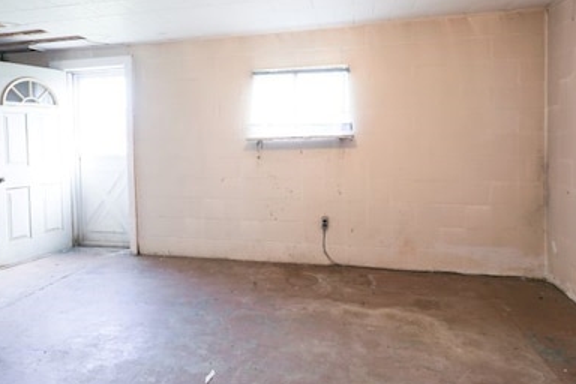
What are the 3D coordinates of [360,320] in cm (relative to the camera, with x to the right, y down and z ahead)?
(50, 89, 294)

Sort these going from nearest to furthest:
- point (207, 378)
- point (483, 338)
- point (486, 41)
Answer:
point (207, 378) < point (483, 338) < point (486, 41)

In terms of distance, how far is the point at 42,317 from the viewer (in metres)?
2.87

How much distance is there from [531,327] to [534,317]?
0.61ft

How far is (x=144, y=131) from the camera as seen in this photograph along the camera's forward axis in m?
4.17

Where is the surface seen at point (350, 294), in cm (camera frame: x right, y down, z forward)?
(49, 82, 337)

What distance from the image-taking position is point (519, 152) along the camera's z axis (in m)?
3.60

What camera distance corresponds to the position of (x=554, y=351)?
102 inches

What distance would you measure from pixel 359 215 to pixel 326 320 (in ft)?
4.21

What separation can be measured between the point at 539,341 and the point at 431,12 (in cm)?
261

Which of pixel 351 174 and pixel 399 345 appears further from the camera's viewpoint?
pixel 351 174

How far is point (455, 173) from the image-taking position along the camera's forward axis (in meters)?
3.72

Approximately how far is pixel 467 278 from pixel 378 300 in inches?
39.4

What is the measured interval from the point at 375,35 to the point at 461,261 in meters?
2.26

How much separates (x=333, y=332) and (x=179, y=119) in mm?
2645

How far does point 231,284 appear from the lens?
3.56 meters

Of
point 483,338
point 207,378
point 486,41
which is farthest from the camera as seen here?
point 486,41

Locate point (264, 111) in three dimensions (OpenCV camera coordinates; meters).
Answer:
(-0.25, -0.85, 3.93)

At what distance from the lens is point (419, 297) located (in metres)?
3.34

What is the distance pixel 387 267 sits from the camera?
3948mm

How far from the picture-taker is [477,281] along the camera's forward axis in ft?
12.0

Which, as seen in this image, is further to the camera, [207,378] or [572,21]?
[572,21]
